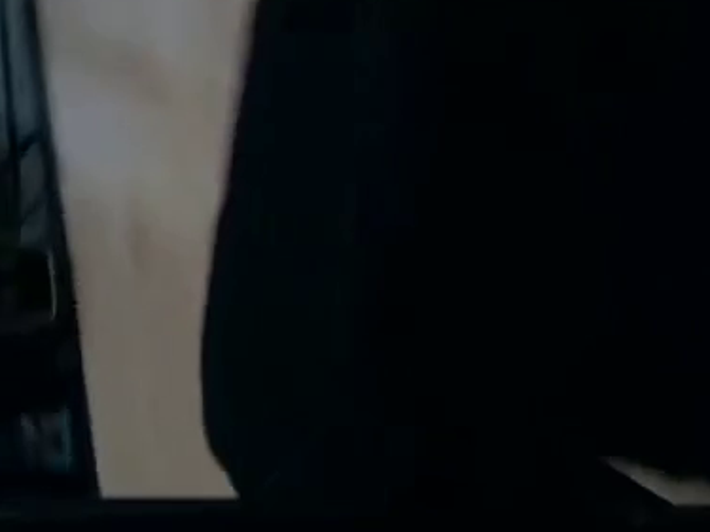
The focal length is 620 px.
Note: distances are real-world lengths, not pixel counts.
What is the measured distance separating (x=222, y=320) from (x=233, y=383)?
0.081ft

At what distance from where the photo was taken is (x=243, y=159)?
237mm

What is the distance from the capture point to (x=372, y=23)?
7.79 inches

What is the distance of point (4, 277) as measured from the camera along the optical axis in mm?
292

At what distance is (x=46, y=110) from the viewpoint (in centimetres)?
35.5

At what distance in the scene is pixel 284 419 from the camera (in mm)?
212

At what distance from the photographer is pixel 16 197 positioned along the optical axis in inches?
13.02

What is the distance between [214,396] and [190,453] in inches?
1.15

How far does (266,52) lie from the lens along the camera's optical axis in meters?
0.233

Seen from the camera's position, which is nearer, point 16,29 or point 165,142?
point 165,142

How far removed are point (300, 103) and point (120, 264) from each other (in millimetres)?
130

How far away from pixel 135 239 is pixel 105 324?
0.150 feet

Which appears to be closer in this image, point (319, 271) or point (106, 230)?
point (319, 271)

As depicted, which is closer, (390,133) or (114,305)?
(390,133)

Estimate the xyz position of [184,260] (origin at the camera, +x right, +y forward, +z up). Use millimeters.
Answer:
(-72, 260, 2)

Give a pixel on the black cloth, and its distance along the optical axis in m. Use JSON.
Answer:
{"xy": [563, 195], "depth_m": 0.157}

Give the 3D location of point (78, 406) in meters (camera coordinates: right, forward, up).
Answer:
(-0.138, 0.307, -0.070)

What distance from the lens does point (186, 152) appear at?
26.5 centimetres
